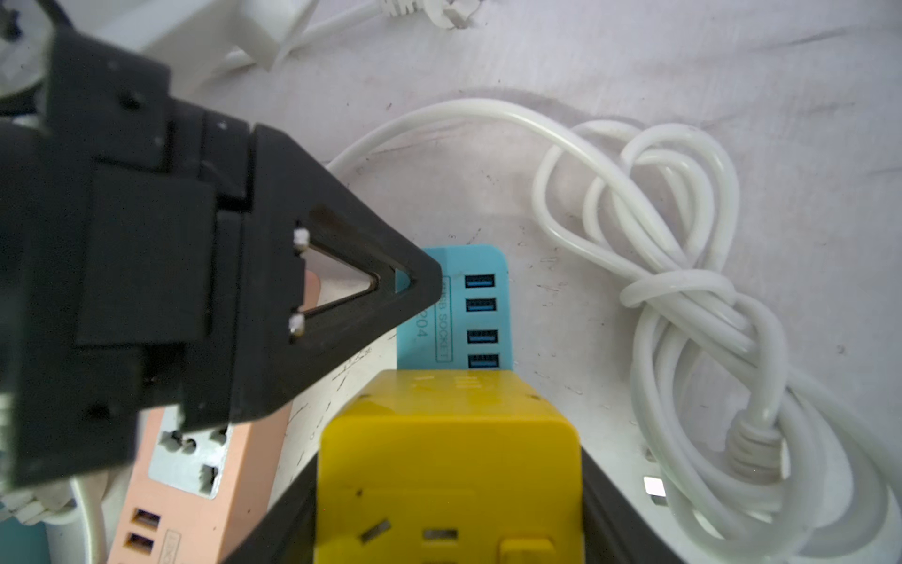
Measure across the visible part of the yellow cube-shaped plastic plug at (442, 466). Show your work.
Actual size: about 5.9 cm
Opposite edges: (318, 466), (580, 466)
Apparent size = 580 - 318 = 262 px
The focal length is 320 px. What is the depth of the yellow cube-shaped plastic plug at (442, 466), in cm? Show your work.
Depth = focal length * actual size / apparent size = 320 * 5.9 / 262 = 7.2 cm
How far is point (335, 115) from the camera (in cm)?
18.4
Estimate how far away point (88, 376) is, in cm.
5.4
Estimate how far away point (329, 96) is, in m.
0.18
